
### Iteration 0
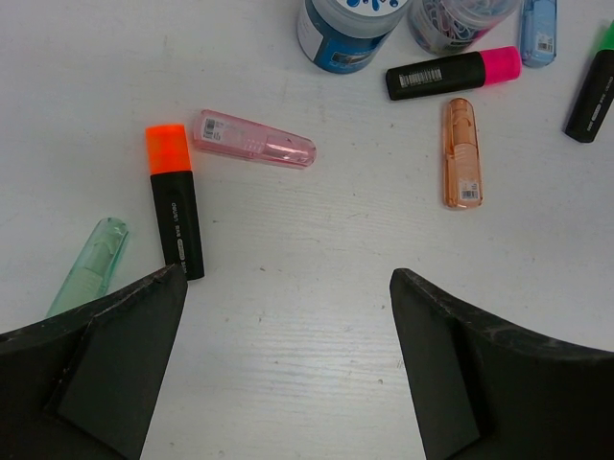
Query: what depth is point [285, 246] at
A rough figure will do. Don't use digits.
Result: Twenty-seven centimetres

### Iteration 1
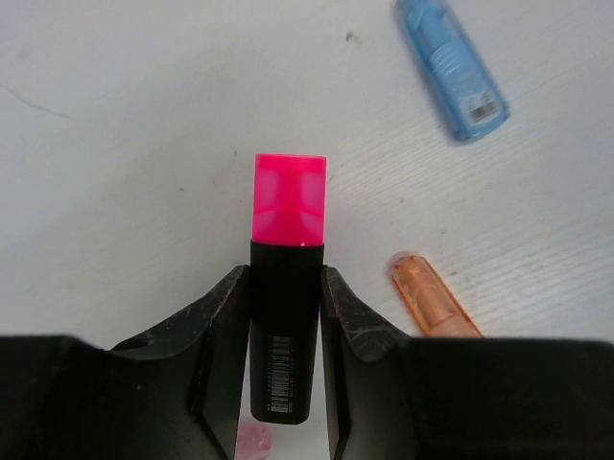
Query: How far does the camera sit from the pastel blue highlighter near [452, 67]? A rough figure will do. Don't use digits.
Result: Nineteen centimetres
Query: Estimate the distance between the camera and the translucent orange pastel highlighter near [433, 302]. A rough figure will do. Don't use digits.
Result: Nineteen centimetres
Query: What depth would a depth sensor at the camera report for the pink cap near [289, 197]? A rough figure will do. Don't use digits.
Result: Thirteen centimetres
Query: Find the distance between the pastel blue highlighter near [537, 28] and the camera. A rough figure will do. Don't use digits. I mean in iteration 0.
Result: Twenty-nine centimetres

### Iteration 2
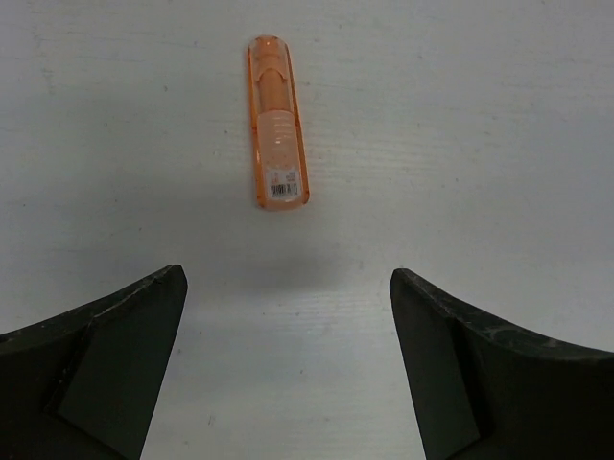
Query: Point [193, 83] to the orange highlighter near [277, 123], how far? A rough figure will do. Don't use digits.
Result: Five centimetres
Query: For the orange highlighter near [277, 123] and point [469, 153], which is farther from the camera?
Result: Point [469, 153]
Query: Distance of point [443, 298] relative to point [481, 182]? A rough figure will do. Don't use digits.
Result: Fourteen centimetres
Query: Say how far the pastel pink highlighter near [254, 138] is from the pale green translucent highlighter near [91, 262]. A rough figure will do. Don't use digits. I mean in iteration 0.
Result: Thirteen centimetres
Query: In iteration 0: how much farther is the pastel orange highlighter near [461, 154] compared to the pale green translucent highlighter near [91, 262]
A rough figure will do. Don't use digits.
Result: Four centimetres

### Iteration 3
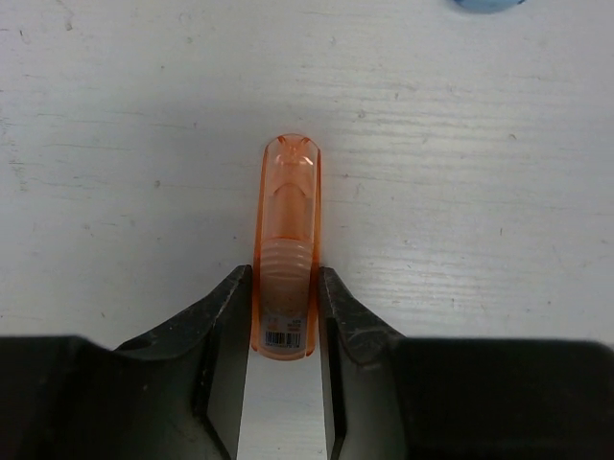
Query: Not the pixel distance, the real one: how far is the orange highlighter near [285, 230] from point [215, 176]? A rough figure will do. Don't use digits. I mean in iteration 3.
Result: Four centimetres
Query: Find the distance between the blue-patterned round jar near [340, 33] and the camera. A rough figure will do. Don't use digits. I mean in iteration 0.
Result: Twenty-three centimetres
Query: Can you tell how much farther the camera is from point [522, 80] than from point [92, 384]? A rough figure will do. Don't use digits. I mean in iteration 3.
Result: Nine centimetres
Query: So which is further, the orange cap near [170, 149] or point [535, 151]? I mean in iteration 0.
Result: Point [535, 151]
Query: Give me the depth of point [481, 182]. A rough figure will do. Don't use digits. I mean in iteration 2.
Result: Twenty-two centimetres
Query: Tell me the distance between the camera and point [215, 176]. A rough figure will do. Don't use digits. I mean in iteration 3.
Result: Fourteen centimetres
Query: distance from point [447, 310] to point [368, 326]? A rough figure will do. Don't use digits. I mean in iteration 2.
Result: Thirteen centimetres
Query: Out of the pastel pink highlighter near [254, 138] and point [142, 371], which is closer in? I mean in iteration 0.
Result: Point [142, 371]
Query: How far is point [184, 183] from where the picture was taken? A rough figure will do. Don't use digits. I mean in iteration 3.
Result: Fourteen centimetres
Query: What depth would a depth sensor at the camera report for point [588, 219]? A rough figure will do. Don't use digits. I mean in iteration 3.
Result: Fifteen centimetres
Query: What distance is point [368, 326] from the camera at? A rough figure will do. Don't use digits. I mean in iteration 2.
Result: Twenty-two centimetres
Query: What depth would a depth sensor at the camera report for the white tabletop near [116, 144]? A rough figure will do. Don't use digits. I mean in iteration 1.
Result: Twenty-two centimetres
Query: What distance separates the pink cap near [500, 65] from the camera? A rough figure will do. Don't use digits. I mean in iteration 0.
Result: Twenty-eight centimetres
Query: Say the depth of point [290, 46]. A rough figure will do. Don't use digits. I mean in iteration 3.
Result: Thirteen centimetres
